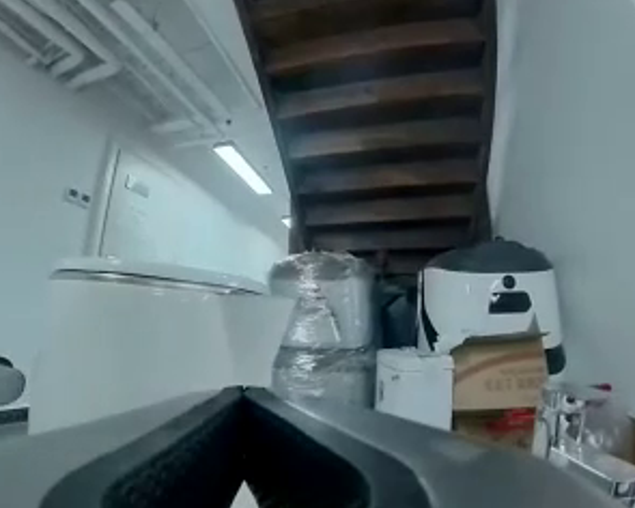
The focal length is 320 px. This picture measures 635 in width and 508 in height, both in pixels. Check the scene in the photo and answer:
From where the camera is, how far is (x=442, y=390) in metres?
0.974

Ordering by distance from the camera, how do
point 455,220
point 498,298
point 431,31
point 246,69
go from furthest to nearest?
point 455,220 > point 246,69 > point 431,31 > point 498,298

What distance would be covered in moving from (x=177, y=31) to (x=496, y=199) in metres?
2.468

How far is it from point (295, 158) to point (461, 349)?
4.964 ft

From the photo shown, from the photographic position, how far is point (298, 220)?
8.126 feet

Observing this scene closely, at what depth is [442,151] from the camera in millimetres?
1987

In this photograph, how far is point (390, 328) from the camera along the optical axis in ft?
6.944

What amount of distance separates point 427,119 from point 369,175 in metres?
0.508

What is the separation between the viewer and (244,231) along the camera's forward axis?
4584mm

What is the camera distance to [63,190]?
5.767 ft

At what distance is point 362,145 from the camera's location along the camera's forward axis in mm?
1951

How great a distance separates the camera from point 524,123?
1.599 metres

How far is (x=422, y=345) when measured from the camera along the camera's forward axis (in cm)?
144.6

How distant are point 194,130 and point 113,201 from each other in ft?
3.265

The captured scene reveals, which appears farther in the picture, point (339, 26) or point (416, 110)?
point (416, 110)

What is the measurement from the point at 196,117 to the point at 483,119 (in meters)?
2.067

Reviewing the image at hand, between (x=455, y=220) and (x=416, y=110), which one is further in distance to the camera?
(x=455, y=220)

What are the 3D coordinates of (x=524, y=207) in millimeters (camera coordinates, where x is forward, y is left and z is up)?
(1766, -1179, 246)

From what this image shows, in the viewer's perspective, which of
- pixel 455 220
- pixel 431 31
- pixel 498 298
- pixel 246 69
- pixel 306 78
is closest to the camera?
pixel 498 298

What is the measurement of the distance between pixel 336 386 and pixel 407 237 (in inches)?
55.61

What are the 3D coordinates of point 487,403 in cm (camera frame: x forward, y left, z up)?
(94.4, -53.4, -45.1)

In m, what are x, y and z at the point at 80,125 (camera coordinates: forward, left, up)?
(1.870, 1.706, 0.960)
